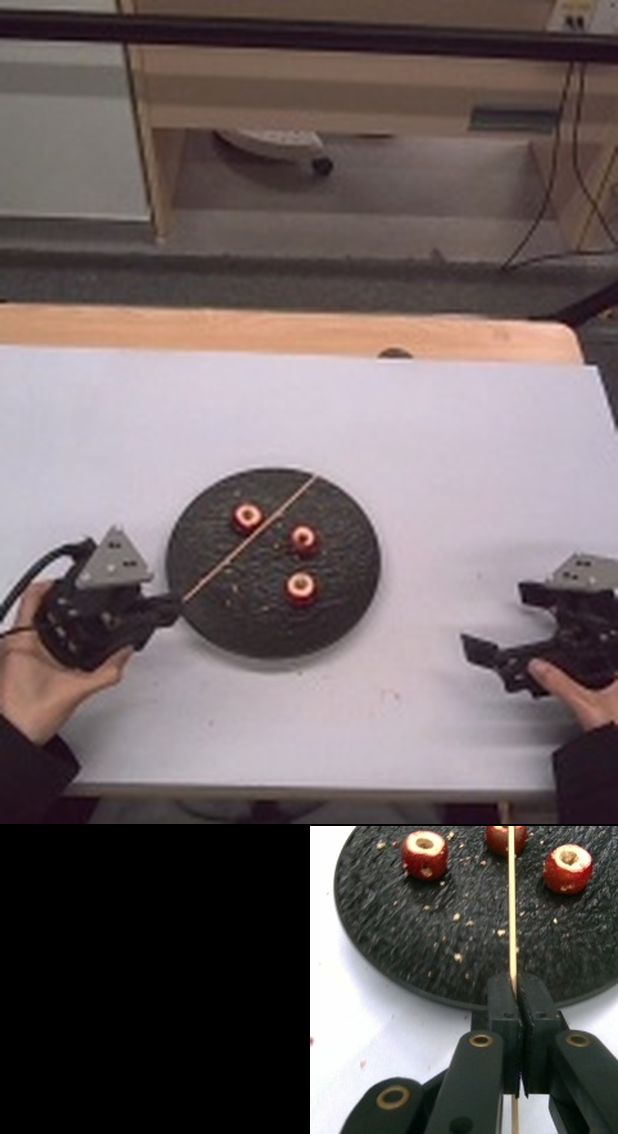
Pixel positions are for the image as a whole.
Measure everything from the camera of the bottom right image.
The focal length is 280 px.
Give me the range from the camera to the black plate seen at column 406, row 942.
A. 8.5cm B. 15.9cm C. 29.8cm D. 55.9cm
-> B.
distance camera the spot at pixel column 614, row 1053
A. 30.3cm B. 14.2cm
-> B.
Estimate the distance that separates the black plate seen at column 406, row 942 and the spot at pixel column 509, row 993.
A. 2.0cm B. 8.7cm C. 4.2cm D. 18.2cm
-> B.
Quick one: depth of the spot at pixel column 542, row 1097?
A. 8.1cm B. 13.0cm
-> B.
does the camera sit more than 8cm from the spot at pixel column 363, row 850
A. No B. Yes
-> B.
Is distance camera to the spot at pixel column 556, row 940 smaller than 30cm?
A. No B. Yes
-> B.
